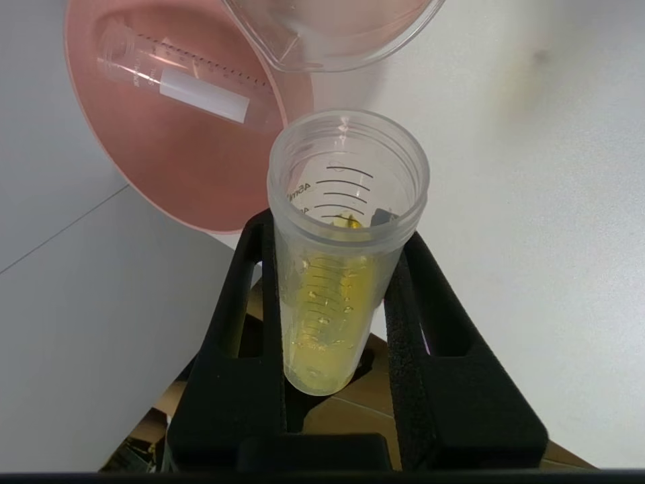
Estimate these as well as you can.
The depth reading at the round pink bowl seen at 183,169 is twenty-nine centimetres.
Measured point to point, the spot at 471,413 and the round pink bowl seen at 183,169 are twenty-six centimetres apart.
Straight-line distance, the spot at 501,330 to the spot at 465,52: nineteen centimetres.
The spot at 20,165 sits thirty-one centimetres from the camera.
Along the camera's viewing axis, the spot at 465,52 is twenty-one centimetres out.
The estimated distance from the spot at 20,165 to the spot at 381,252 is thirty-three centimetres.
